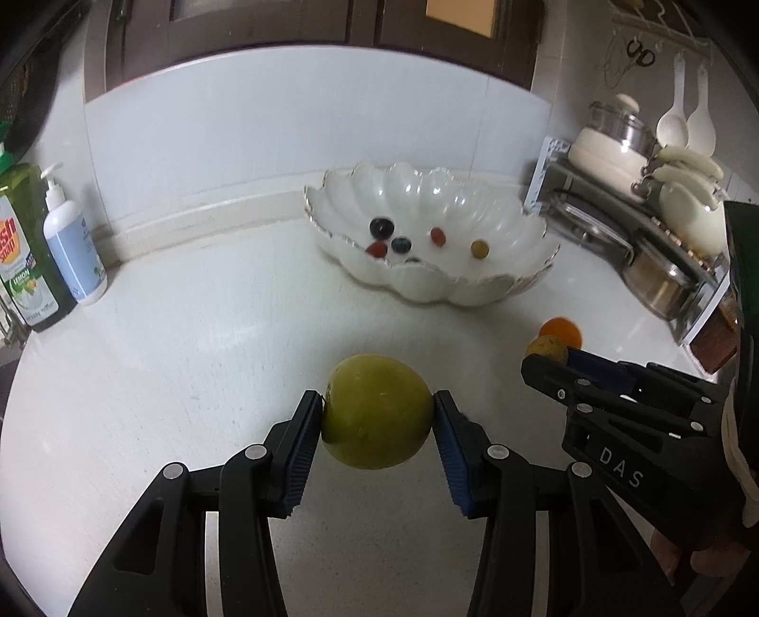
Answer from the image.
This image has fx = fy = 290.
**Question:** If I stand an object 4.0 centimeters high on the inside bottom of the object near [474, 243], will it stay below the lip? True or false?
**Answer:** True

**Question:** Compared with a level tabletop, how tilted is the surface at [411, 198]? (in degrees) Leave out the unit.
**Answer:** 51

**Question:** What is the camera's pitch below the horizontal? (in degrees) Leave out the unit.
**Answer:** 43

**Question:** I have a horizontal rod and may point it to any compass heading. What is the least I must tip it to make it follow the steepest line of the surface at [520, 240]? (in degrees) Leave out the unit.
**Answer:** 51

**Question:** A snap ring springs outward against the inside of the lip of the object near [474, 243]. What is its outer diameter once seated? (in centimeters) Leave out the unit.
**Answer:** 26.8

